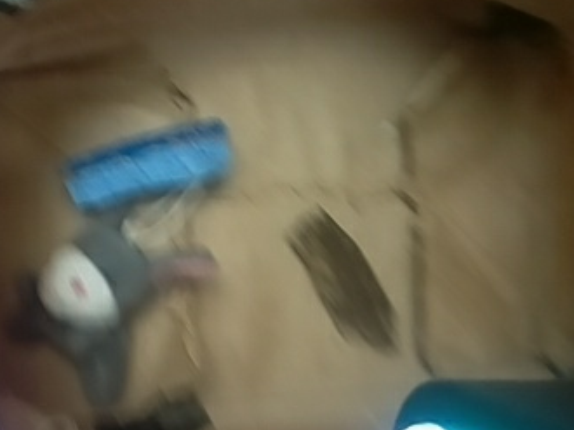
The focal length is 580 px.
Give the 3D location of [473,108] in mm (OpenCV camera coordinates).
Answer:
(79, -45, 262)

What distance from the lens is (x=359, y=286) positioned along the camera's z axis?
0.256 metres

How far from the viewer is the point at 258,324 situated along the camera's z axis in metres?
0.252

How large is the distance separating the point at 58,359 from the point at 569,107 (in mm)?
230

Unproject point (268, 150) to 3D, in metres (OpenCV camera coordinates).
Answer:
(-0.007, -0.029, 0.260)

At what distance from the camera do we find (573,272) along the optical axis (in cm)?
25.0

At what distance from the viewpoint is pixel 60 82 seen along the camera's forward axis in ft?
0.808

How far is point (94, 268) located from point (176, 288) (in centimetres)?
4.5

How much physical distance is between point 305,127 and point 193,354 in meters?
0.111

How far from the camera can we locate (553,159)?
25.5 centimetres

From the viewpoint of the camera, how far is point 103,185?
0.223m

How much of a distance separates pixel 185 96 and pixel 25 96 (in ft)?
0.238

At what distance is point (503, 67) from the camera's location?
10.24 inches

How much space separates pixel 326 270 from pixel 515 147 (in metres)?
0.094

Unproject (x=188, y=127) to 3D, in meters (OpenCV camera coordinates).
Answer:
(-0.038, -0.035, 0.229)

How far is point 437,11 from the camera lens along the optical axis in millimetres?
259

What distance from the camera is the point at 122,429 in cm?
23.0

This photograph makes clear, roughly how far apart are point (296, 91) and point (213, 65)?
0.039m
